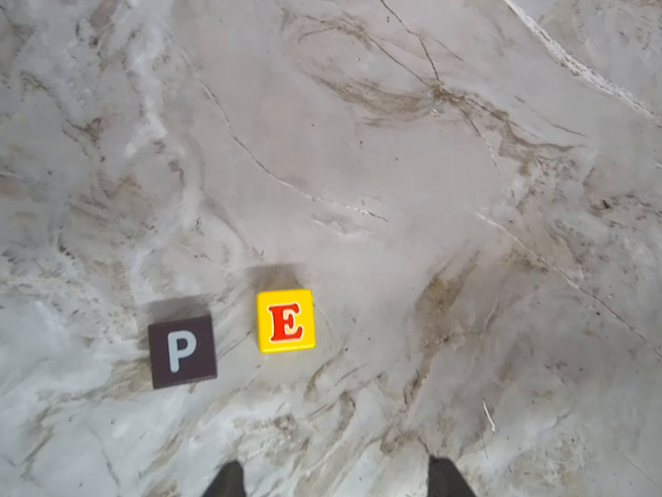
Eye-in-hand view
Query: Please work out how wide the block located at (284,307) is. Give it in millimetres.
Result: 29mm.
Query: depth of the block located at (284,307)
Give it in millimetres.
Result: 218mm.
